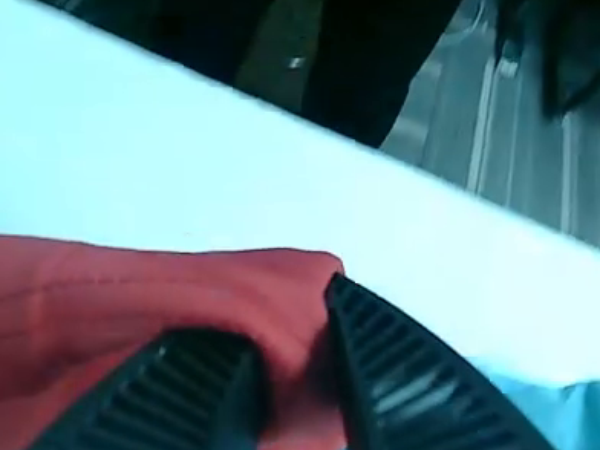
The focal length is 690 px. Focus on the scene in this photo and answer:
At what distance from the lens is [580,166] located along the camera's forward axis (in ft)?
5.31

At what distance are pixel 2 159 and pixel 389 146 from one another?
112.2cm

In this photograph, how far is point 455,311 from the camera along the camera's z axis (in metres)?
0.45

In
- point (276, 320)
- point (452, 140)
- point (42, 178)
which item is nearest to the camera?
point (276, 320)

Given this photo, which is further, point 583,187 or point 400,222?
point 583,187

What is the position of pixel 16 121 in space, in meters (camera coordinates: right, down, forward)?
(-0.176, -0.065, 0.442)

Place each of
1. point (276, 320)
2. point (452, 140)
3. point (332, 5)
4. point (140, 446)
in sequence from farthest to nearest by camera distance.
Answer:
point (452, 140) → point (332, 5) → point (276, 320) → point (140, 446)

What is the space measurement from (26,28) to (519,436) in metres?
0.48

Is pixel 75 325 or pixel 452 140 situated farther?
pixel 452 140

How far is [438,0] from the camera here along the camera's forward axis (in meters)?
0.79

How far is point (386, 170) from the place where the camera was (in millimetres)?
504

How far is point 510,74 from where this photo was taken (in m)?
1.73

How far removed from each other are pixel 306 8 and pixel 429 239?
901mm

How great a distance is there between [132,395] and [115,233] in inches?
12.98

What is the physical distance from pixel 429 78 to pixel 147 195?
1.30 meters

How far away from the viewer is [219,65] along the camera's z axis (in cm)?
101.1

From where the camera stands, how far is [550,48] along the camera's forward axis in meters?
1.85

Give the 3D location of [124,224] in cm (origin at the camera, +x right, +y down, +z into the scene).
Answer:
(-10.5, -0.1, 42.4)

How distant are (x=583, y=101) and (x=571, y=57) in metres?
0.28

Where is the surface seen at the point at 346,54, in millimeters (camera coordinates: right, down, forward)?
(60, -221, 879)

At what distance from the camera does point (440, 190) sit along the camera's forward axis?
508 millimetres

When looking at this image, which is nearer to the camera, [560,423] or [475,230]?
[560,423]

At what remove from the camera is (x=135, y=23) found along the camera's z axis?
1490mm
